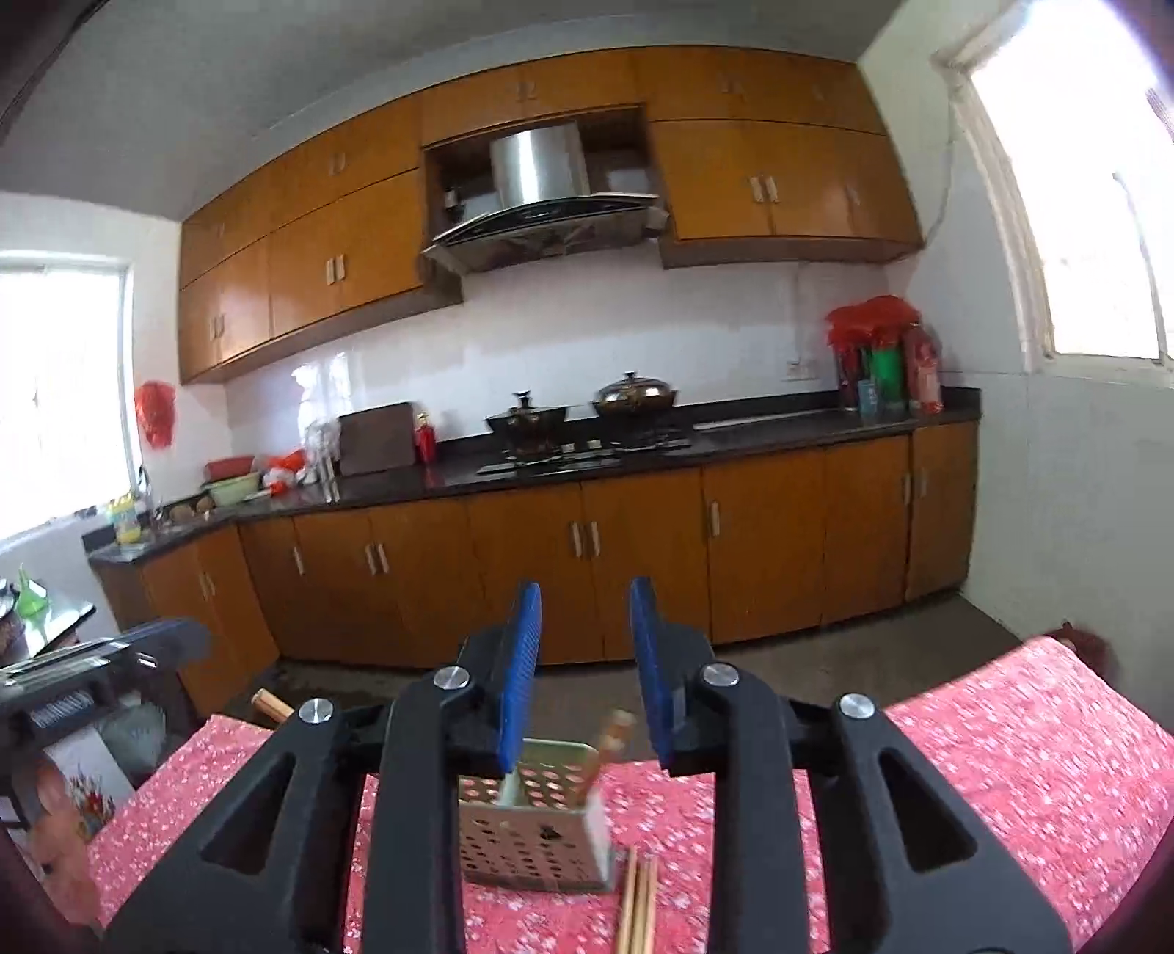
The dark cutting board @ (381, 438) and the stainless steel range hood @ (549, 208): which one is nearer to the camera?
stainless steel range hood
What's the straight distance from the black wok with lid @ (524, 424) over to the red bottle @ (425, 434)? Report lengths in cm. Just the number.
62.7
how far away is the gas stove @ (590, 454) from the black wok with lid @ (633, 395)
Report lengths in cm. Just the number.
25.2
